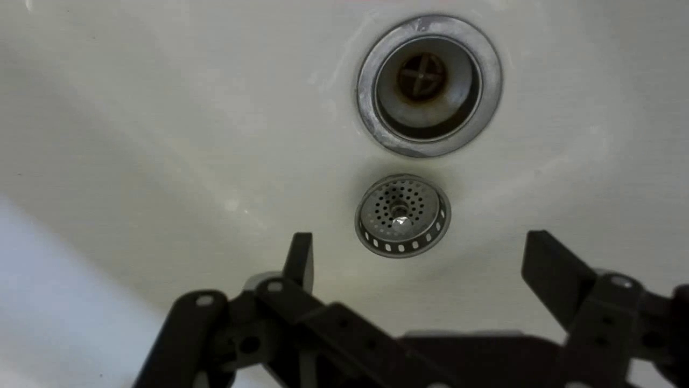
[request] I'm about to grab the uncovered drain at pixel column 429, row 85. How wide is it? (Unit: inches) Answer in JSON.
[reply] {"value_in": 4.4}
[request] Along the viewing direction, how far away is the round metal sink strainer at pixel column 402, row 210? (Unit: inches) Answer in JSON.
[reply] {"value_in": 13.9}
[request] For this image, determine the depth of the basin. (Unit: inches) Answer in JSON.
[reply] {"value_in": 13.6}
